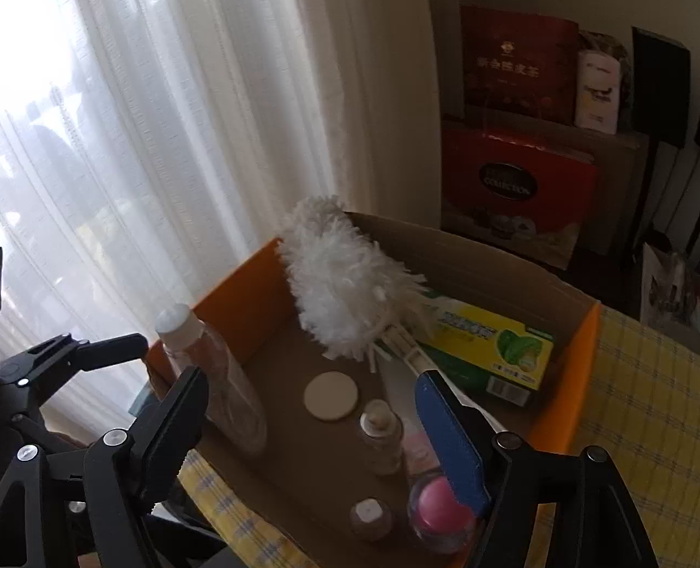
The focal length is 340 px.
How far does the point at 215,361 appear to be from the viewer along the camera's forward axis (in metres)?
0.208

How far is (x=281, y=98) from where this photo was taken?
0.327 m

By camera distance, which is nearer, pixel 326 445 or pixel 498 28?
pixel 326 445

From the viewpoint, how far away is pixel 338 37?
26.6cm

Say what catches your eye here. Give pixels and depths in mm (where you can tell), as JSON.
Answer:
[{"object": "pink-capped bottle", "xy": [439, 516], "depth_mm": 109}, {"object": "small glass bottle", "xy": [381, 435]}, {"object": "short capped bottle", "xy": [371, 518], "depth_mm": 150}]

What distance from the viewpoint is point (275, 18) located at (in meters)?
0.262

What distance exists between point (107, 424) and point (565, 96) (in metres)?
0.989

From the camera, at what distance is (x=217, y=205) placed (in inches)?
15.81

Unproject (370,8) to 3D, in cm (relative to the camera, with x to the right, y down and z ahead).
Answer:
(3.8, -34.6, 31.9)

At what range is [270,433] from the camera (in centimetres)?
26.9

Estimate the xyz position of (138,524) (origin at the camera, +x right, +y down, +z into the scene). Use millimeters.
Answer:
(-40, 49, 44)

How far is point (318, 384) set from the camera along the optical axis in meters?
0.296

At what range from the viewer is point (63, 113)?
0.736 feet

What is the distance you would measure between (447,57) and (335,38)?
0.372m

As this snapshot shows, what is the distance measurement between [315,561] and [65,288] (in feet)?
1.366

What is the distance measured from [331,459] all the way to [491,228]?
1.822ft

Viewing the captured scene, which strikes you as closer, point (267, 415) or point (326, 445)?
point (326, 445)
